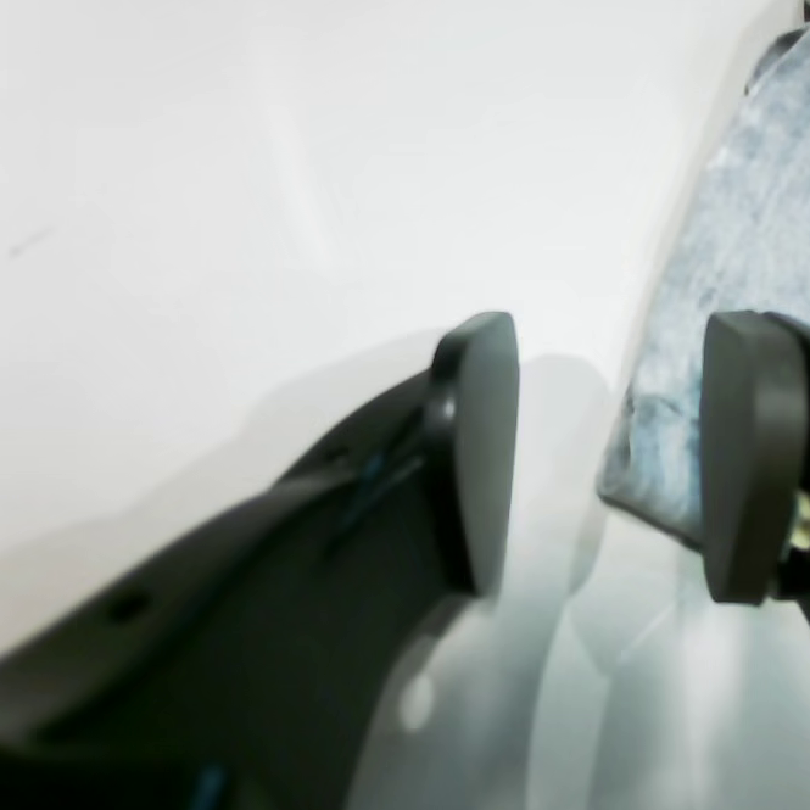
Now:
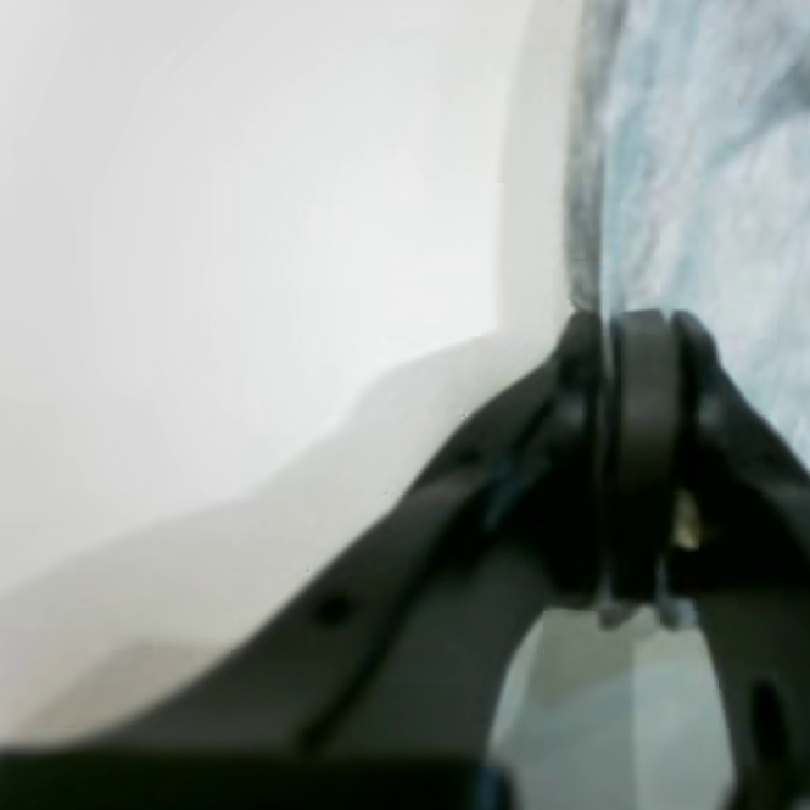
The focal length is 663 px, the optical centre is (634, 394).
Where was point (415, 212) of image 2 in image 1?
[607, 307]
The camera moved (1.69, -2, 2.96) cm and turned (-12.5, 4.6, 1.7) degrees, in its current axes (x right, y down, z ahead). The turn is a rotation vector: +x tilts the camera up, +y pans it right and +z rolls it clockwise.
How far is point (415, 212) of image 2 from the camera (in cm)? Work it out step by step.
Same point in image 1: (607, 307)
Lens distortion: small
Without the rotation = (607, 307) rotated by (12.5, -4.6, -1.7) degrees = (545, 154)
Disparity in x = 545 − 415 = 130 px
Pixels from centre = 545 − 634 = -89 px
Depth = (focal length × move right − pixels from centre × move ahead) ÷ disparity = (663 × 1.69 − (-89) × 2.96) ÷ 130 = (1120.47 − (-263.44)) ÷ 130 = 1383.91 ÷ 130 = 10.6 cm
